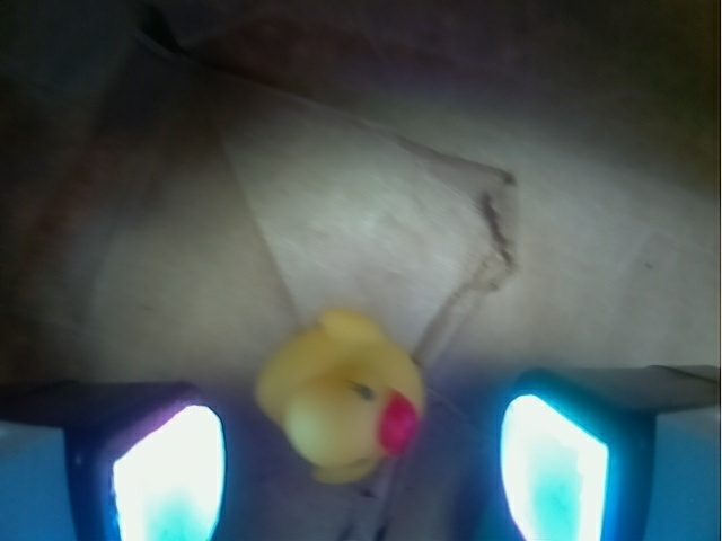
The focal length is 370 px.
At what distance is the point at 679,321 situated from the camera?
0.280ft

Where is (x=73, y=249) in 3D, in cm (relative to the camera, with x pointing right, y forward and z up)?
(-6.9, 9.2, 0.7)

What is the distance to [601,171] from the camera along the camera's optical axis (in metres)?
0.09

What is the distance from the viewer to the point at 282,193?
92 mm

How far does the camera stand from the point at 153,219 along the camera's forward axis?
0.308 ft

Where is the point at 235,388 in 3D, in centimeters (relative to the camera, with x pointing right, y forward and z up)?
(-2.7, 9.1, -2.8)

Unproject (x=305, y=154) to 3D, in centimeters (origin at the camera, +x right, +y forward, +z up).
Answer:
(-0.9, 9.2, 3.0)

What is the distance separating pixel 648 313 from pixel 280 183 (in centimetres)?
9.6

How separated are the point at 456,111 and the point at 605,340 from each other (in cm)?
6.6

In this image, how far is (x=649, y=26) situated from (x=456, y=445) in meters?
0.10

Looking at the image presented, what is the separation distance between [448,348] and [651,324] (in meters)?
0.05

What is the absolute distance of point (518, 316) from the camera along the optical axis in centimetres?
8.8

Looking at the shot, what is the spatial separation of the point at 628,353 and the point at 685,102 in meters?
0.06

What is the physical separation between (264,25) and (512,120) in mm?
64

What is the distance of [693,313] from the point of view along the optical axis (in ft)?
0.28

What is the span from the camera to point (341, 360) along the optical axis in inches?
2.73

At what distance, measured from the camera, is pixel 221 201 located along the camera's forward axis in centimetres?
9.3

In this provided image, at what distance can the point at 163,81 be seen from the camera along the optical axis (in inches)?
3.58
